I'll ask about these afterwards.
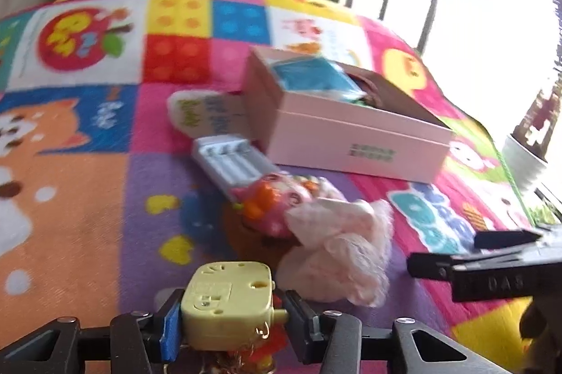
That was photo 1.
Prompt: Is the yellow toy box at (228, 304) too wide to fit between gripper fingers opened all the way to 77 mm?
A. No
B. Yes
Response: A. No

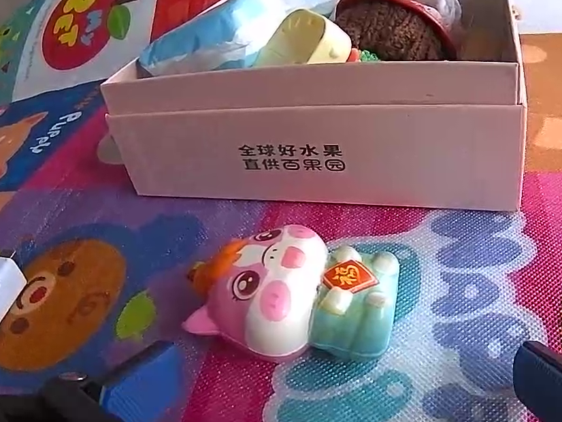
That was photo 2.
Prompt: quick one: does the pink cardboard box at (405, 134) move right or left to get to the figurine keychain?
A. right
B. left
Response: B. left

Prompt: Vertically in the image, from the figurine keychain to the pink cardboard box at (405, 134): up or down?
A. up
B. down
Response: A. up

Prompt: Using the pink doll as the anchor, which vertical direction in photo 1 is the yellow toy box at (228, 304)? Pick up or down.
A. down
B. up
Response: A. down

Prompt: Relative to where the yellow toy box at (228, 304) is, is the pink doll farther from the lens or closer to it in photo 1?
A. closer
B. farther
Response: B. farther

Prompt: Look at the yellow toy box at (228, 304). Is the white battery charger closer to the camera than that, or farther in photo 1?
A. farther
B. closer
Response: A. farther

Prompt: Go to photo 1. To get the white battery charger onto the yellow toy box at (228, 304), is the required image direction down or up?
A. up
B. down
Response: B. down

